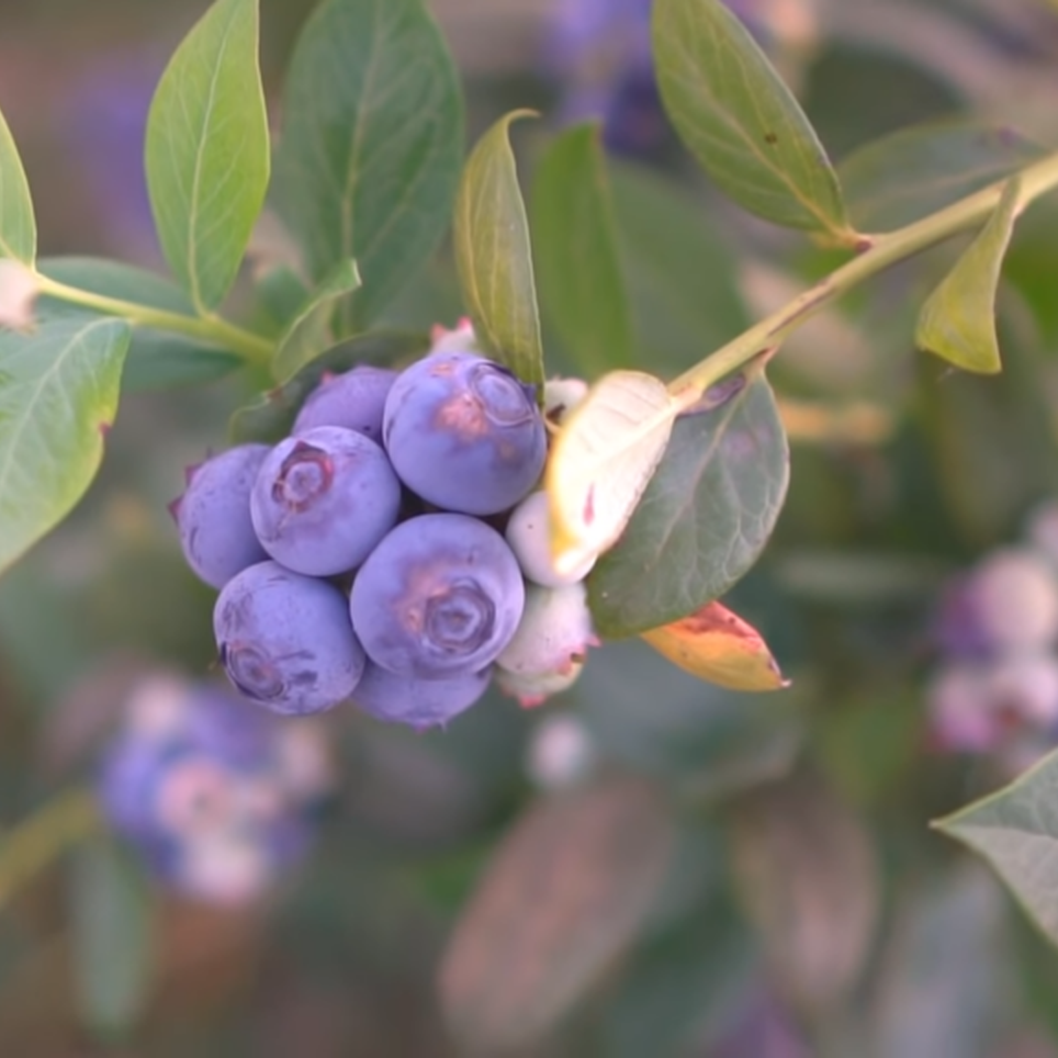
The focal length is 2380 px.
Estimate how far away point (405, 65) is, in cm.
23.1
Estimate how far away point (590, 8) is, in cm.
31.8
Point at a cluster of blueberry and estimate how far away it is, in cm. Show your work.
Position in the image: (390, 546)
Endpoints: (213, 610), (540, 495)
Apparent span = sqrt((540 - 213)^2 + (610 - 495)^2) = 347 px
True span: about 2.8 cm
Depth = focal length * true span / apparent span = 2380 * 2.8 / 347 = 19.2 cm
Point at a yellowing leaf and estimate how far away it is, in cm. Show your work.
Position in the image: (605, 461)
Endpoints: (561, 568), (645, 375)
Apparent span = sqrt((645 - 561)^2 + (568 - 375)^2) = 210 px
True span: about 1.6 cm
Depth = focal length * true span / apparent span = 2380 * 1.6 / 210 = 18.1 cm
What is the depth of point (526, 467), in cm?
19.0
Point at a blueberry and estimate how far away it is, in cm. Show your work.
Position in the image: (438, 597)
Endpoints: (364, 647), (509, 548)
Apparent span = sqrt((509 - 364)^2 + (647 - 548)^2) = 176 px
True span: about 1.4 cm
Depth = focal length * true span / apparent span = 2380 * 1.4 / 176 = 18.9 cm
